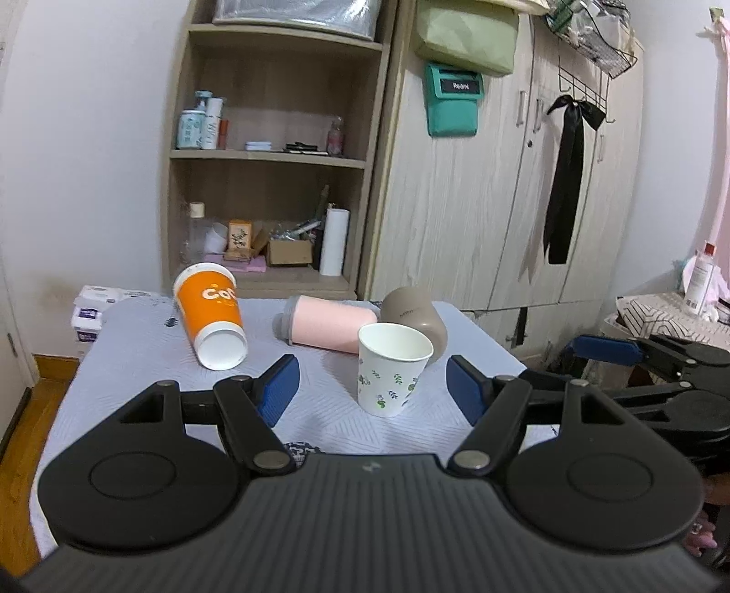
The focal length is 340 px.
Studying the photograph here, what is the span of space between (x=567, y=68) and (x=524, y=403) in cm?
110.0

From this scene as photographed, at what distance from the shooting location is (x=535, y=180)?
0.85 m

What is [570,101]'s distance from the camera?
693mm

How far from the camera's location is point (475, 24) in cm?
54.7

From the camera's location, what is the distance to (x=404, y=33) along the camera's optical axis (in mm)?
620

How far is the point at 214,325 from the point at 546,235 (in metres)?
0.85

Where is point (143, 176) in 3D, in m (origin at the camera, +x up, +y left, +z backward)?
(0.329, 0.711, -0.867)

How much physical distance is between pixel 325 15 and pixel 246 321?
2.169 ft

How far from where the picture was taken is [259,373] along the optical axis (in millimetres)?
359

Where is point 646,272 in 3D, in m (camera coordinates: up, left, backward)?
(0.034, -1.122, -1.033)

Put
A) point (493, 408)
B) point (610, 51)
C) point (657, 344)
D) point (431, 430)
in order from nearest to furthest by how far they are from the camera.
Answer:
point (493, 408)
point (657, 344)
point (431, 430)
point (610, 51)

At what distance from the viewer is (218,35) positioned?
22.20 inches

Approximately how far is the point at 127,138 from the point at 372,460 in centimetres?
116.7

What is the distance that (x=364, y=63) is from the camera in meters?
0.77

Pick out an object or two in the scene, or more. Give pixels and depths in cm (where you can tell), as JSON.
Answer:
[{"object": "table", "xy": [137, 365], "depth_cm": 31.4}, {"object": "pink cup", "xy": [326, 330], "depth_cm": 40.6}, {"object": "tan cup", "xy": [418, 322]}, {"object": "orange cup", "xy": [211, 315], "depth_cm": 34.1}, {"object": "wardrobe", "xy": [502, 205], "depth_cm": 84.9}]

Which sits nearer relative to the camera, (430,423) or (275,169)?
(430,423)

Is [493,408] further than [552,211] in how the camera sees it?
No

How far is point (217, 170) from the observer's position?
34.82 inches
